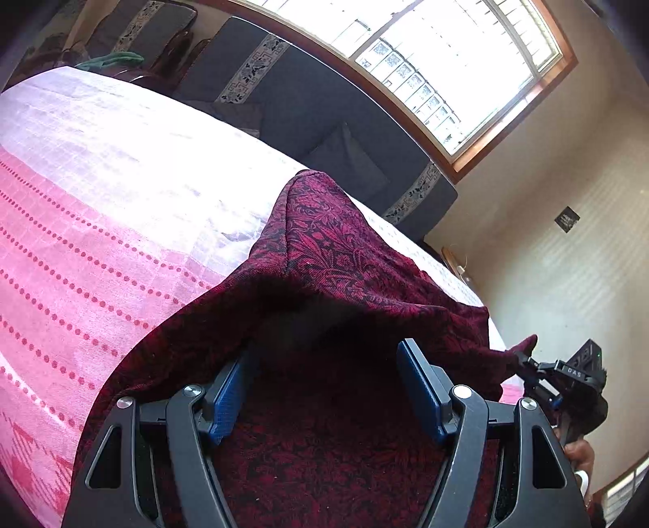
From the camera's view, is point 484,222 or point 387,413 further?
point 484,222

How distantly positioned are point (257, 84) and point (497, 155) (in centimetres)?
156.8

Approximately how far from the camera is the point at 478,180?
1.437 meters

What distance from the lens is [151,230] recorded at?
13.2cm

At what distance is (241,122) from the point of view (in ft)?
2.883

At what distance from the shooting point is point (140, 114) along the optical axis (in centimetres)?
18.4

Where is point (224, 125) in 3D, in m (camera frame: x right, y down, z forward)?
(-0.147, -0.218, 0.297)

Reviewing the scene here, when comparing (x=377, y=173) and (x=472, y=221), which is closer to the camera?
(x=377, y=173)

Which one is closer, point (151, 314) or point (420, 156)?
point (151, 314)

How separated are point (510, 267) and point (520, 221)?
0.415 meters

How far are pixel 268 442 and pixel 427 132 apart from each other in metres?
1.665

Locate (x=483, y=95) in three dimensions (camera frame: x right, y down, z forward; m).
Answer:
(1.086, -1.234, 1.123)

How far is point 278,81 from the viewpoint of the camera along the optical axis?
2.727 feet

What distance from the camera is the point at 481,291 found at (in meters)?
1.692

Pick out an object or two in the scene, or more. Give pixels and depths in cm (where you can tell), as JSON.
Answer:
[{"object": "dark red patterned garment", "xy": [324, 260]}, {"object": "dark sofa", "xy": [308, 106], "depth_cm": 91.9}]

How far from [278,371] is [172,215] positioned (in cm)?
12.9

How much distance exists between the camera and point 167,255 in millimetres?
132

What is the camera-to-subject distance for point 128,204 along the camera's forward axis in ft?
0.417
